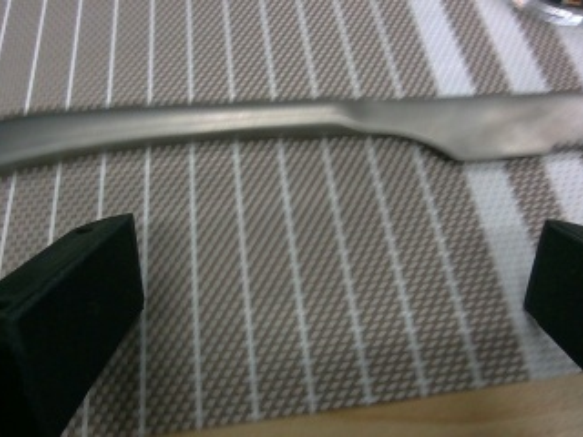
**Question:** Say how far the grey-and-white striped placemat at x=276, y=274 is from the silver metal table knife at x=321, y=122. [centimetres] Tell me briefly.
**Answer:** The distance is about 4.5 cm.

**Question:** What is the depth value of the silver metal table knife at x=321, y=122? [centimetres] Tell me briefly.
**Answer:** It's 11.4 cm away.

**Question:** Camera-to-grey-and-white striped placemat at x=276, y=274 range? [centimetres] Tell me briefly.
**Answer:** I'd estimate 10.3 cm.

